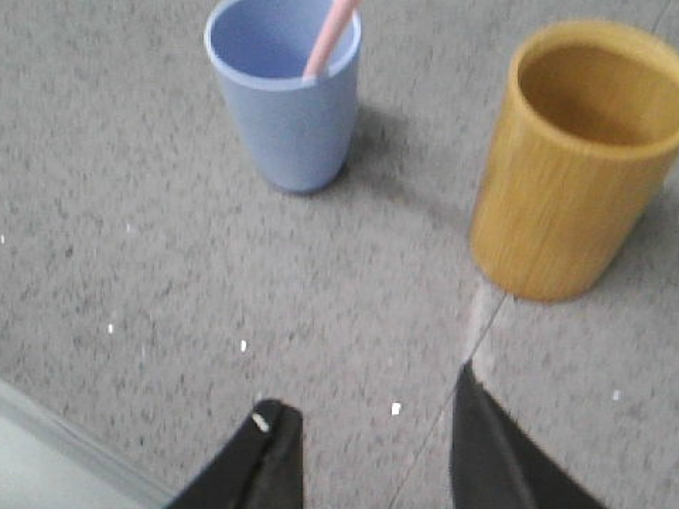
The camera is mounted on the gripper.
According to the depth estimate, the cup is 13.1 in from the camera.
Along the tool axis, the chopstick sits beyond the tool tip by 7.7 in.
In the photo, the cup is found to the left of the gripper.
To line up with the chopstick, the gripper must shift left.
